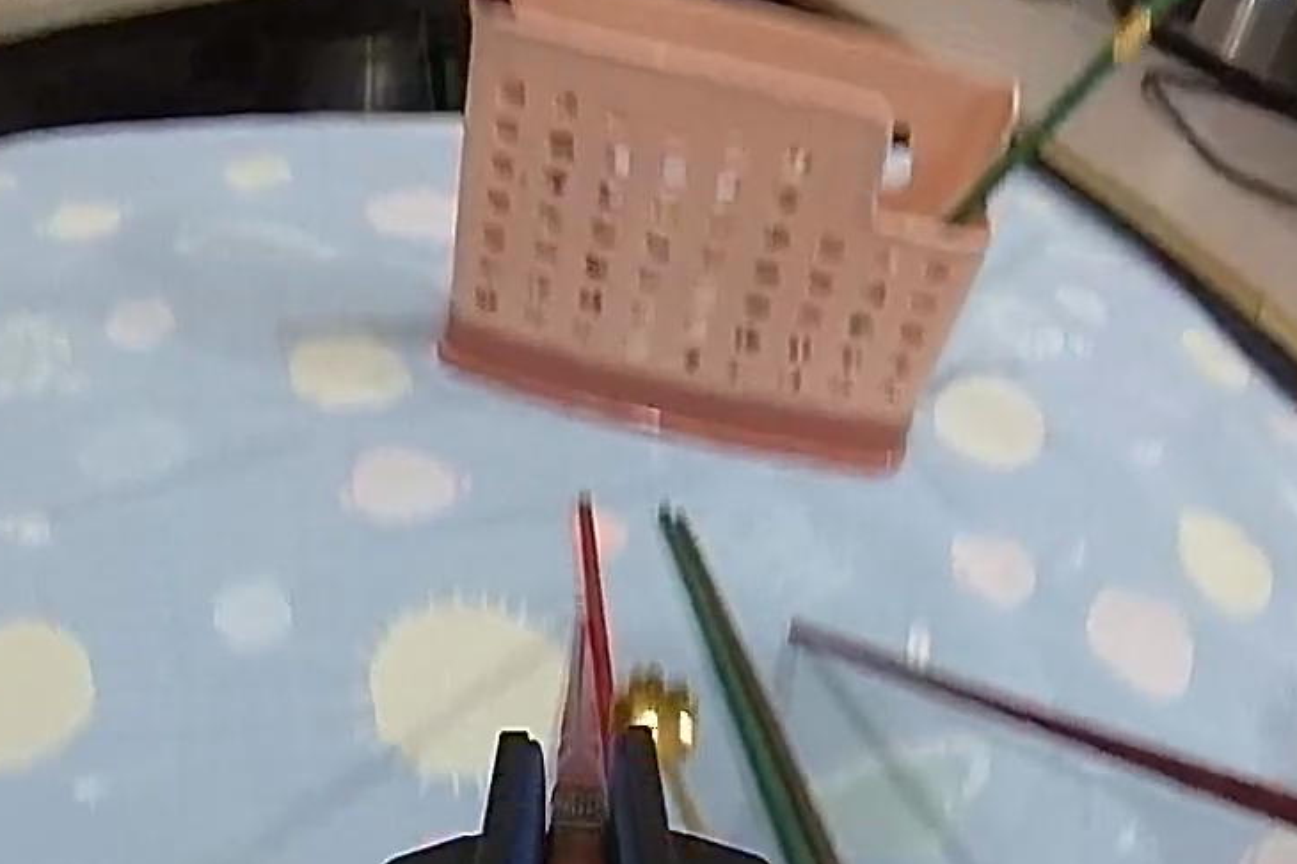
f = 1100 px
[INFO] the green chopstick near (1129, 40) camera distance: 327 mm
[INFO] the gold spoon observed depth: 310 mm
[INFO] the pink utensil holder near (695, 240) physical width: 179 mm
